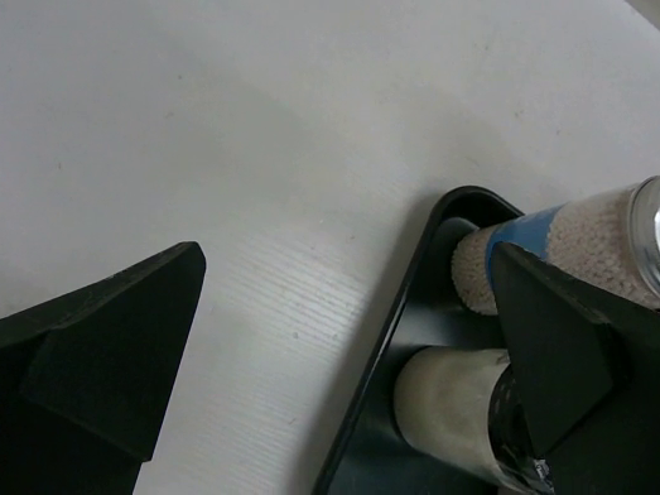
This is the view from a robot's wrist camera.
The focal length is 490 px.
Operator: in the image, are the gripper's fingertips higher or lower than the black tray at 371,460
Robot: In the image, the gripper's fingertips appear higher than the black tray at 371,460.
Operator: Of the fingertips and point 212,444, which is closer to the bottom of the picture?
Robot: Point 212,444 is closer to the bottom edge than the fingertips.
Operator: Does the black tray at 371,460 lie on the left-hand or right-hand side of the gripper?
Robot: That's right.
